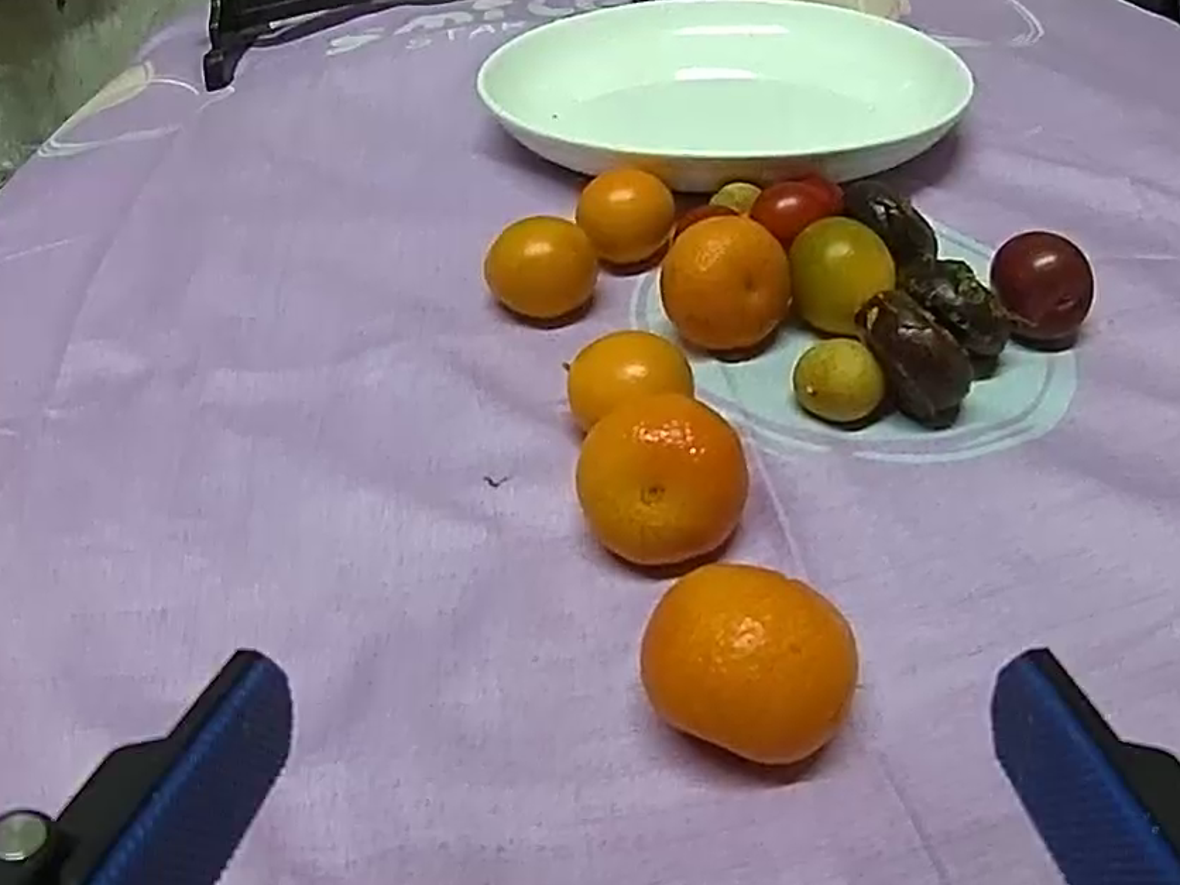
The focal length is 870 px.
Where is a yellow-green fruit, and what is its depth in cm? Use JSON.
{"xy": [837, 381], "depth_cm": 25.0}
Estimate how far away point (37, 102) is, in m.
1.131
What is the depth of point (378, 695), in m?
0.194
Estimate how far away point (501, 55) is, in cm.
44.9
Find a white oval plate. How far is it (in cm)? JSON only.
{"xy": [705, 95], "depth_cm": 45.8}
